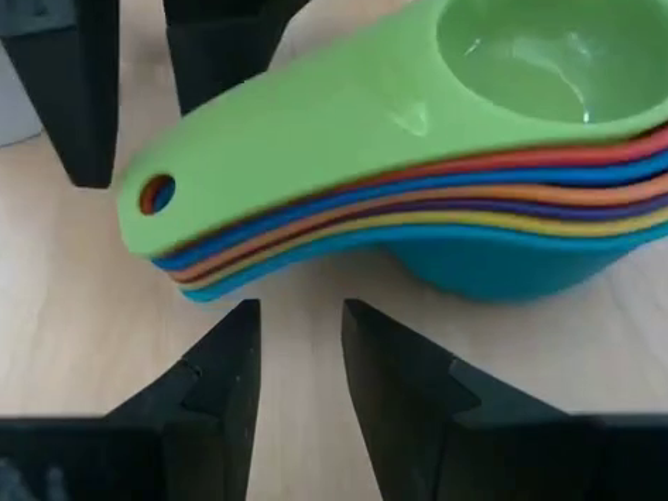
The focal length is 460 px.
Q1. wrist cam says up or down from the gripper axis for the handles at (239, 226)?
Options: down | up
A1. up

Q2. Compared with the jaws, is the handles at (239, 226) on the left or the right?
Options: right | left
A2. left

